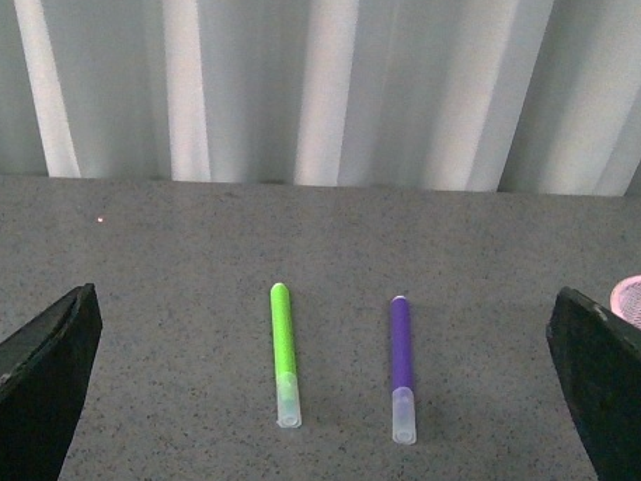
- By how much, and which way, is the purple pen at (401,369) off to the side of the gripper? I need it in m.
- 0.093 m to the right.
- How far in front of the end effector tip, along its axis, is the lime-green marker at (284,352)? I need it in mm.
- 233 mm.
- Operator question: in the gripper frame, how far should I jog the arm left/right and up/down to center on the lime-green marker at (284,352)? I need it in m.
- 0.003 m to the right / 0.253 m down.
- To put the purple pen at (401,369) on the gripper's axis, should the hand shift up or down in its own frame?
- Down.
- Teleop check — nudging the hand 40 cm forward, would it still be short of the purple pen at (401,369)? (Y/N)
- N.
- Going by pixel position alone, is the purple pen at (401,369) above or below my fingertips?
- Below.
